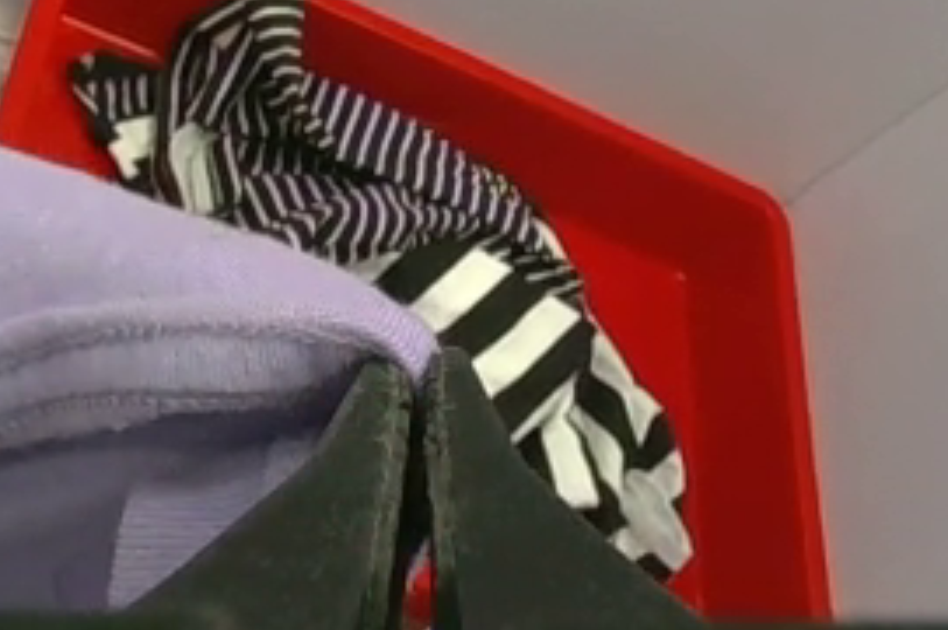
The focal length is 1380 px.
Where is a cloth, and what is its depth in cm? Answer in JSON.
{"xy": [246, 138], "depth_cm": 66.5}
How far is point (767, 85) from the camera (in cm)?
73.2
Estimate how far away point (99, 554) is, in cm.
16.5
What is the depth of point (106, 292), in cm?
15.5
